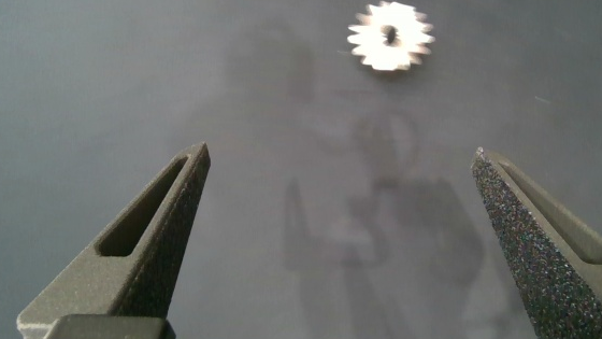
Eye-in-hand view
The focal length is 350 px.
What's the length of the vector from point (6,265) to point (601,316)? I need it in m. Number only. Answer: 0.370
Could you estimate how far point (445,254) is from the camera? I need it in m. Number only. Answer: 0.226
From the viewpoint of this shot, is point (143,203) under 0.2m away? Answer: yes
